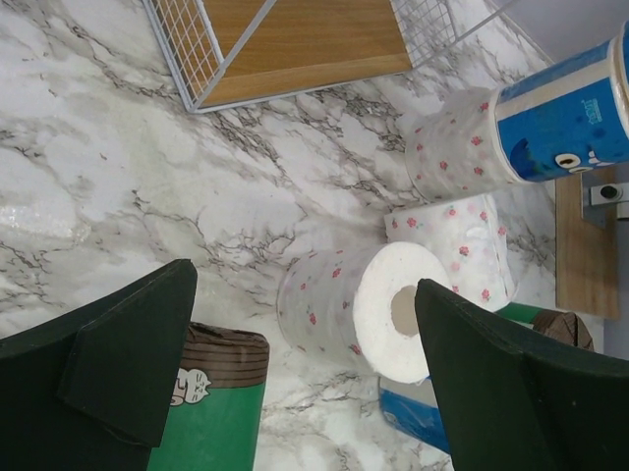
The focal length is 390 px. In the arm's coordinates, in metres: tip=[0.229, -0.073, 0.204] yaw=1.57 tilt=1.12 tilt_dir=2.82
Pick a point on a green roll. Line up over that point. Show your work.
Green roll: at (212, 424)
Spot straight below the gripper: (176, 293)
Gap right in the image ~ -0.001 m
Gap up in the image ~ -0.074 m
Image right, in the arm's axes = (cos(yaw), sin(yaw)) = (cos(1.57), sin(1.57)) = (0.001, 1.000)
Image up, in the arm's axes = (-sin(yaw), cos(yaw)) = (-1.000, 0.001)
Move = gap right * image right + gap up * image up = -0.001 * (0.001, 1.000) + (-0.074) * (-1.000, 0.001) = (0.074, -0.001) m
New position = tip + move = (0.229, -0.073) + (0.074, -0.001) = (0.303, -0.074) m
Distance to move = sqrt(0.074**2 + (-0.001)**2) = 0.074 m
Lined up before moving (within 0.02 m)? 0.074 >= 0.02, so no
